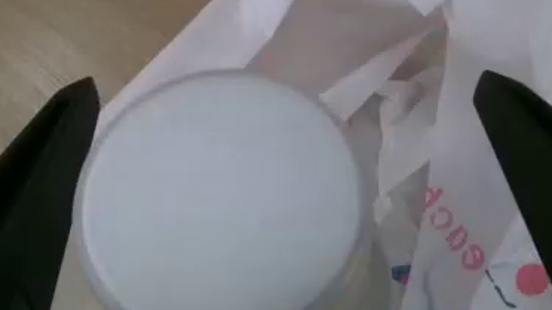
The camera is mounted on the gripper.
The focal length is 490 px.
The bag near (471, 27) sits 9.4 in from the camera.
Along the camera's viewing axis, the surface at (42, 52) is 12.7 in out.
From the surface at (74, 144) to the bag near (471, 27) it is 8.1 in.
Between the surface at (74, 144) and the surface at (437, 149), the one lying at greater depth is the surface at (437, 149).
